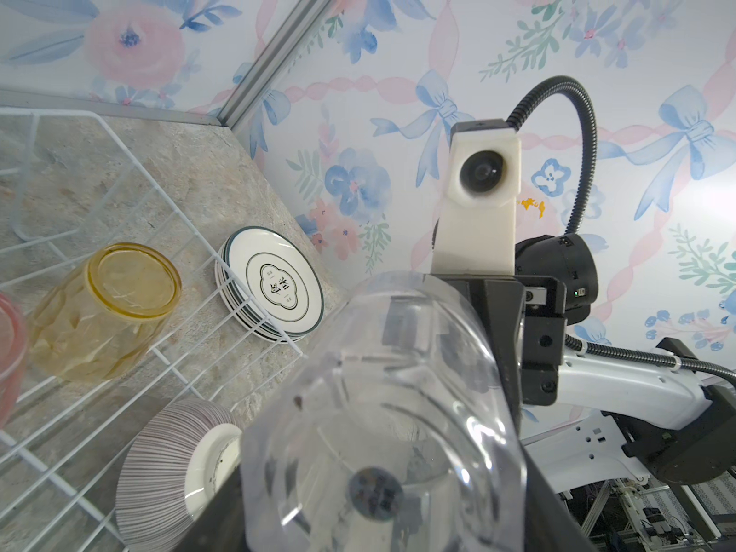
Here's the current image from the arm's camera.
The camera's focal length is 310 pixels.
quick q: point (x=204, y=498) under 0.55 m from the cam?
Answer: yes
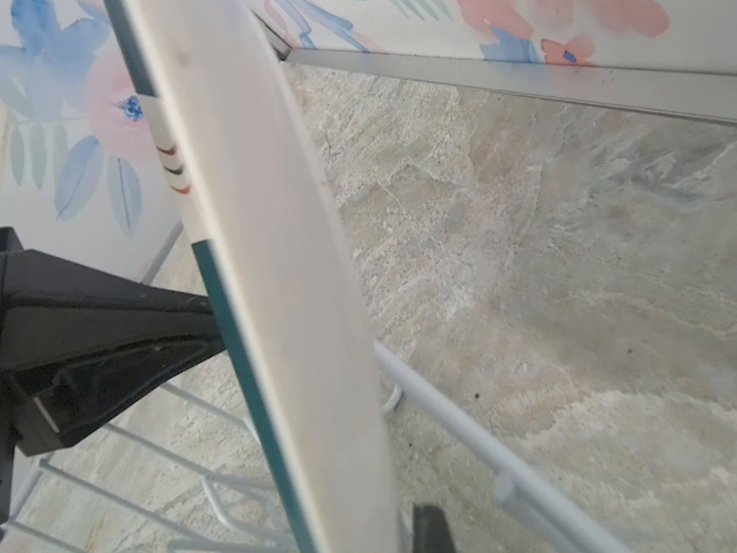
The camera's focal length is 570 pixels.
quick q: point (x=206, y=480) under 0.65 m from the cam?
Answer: yes
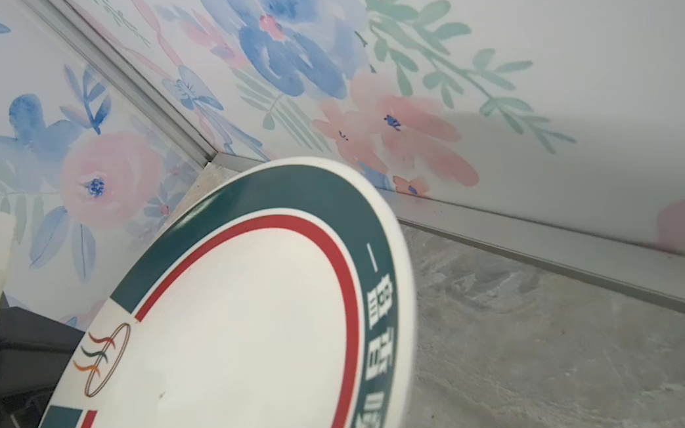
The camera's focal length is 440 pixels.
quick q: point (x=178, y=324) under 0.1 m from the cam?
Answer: no
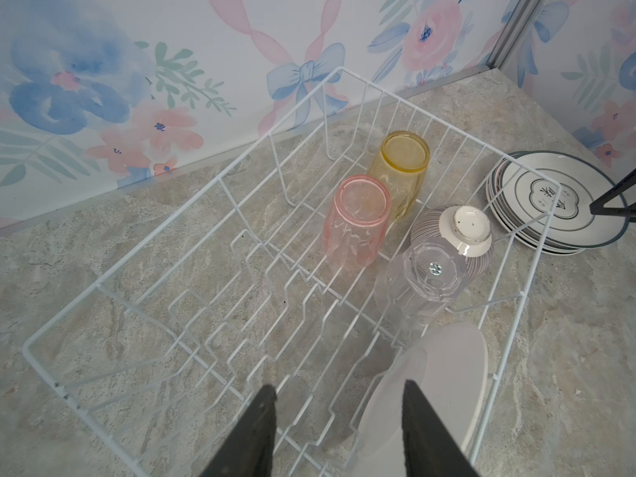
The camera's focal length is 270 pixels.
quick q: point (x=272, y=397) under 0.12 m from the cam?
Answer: yes
